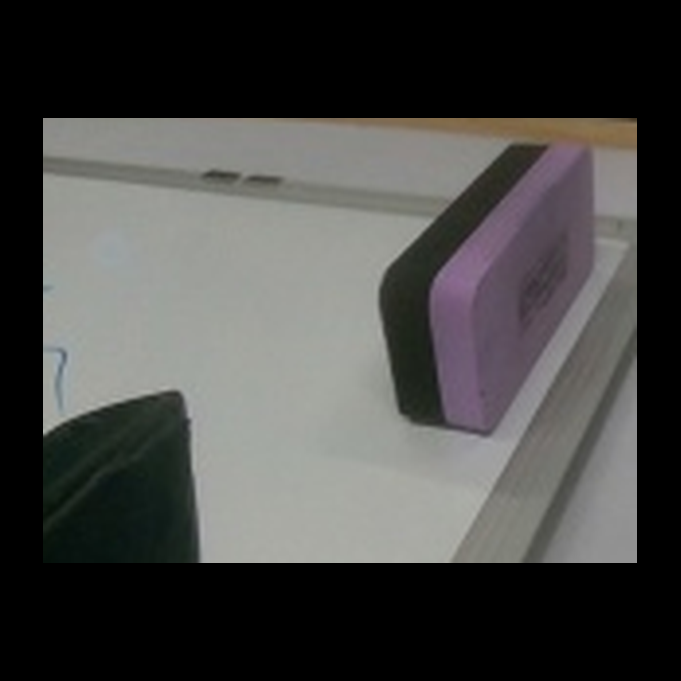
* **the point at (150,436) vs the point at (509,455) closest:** point at (150,436)
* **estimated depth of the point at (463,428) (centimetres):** 24.9
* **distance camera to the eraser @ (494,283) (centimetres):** 22.9
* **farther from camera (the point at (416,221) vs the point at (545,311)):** point at (416,221)
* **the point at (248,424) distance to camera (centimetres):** 27.1
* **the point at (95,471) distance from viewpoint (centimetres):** 7.6
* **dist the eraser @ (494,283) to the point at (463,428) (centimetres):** 4.6
